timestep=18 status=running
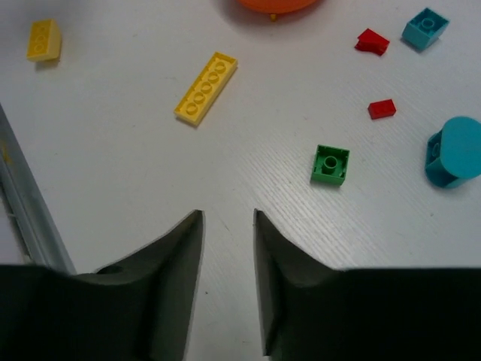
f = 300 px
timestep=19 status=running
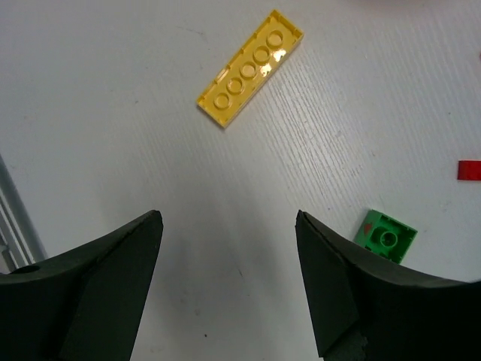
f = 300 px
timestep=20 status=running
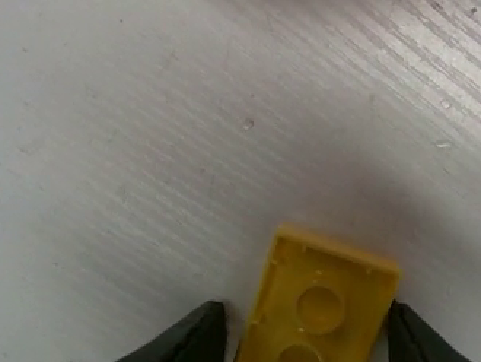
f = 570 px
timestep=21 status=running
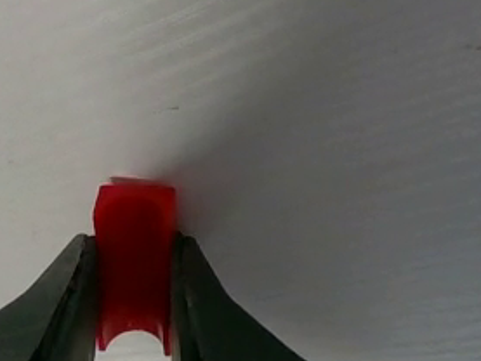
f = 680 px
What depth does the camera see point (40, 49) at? around 12.8 centimeters
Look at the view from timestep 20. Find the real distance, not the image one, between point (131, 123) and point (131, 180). around 1.4 centimeters
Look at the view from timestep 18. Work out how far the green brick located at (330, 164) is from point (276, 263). around 23.7 centimeters
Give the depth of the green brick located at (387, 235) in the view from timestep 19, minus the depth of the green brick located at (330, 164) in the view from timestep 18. -7.1 centimeters
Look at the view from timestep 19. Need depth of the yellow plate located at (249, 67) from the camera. around 23.7 centimeters
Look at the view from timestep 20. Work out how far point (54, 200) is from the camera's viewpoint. around 15.7 centimeters
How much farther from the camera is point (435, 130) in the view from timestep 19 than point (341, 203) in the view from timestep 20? 9.6 centimeters
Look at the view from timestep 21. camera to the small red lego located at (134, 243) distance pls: around 14.0 centimeters
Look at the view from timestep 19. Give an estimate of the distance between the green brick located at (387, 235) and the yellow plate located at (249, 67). around 17.2 centimeters
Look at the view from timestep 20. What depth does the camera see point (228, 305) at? around 15.1 centimeters
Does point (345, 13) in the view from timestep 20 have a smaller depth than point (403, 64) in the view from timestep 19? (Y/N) Y
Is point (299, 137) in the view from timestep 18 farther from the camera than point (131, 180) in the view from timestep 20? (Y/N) Y
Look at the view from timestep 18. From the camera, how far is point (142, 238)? around 31.0 centimeters
